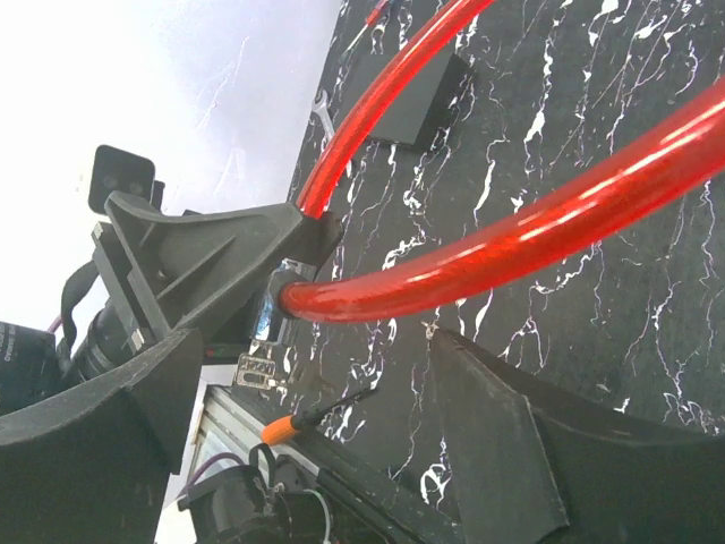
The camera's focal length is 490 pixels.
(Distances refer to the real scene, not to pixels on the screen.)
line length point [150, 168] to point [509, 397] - 0.27m
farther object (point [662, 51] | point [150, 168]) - Point [662, 51]
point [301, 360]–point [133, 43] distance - 0.46m
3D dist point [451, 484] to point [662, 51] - 0.38m
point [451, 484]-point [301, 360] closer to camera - Point [451, 484]
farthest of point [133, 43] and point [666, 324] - Point [133, 43]
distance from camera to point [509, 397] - 0.09m
